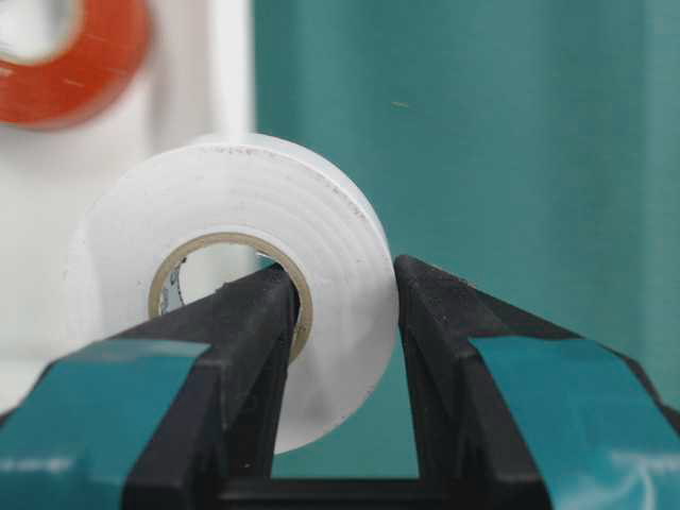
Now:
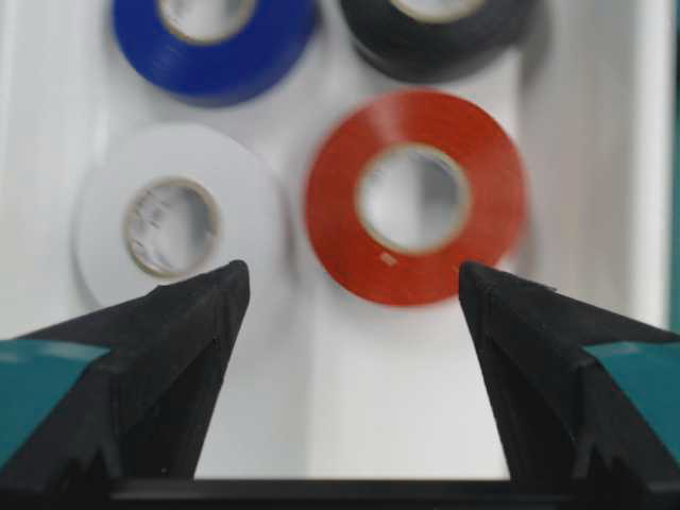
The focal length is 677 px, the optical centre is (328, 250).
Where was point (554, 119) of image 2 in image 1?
out of view
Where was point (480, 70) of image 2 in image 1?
out of view
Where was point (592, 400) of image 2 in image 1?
on the gripper
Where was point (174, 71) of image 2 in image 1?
out of view
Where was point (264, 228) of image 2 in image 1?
out of view
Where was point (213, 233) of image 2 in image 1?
out of view
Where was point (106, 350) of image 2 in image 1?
on the gripper
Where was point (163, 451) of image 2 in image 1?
on the gripper
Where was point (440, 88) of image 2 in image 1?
out of view
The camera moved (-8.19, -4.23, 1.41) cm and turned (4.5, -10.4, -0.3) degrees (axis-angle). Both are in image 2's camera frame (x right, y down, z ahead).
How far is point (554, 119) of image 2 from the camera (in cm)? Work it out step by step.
Same point in image 1: out of view, so can't triangulate
Depth by eye ≈ 22.8 cm
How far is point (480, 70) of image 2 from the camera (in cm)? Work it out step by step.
Same point in image 1: out of view, so can't triangulate
Depth by eye ≈ 23.1 cm
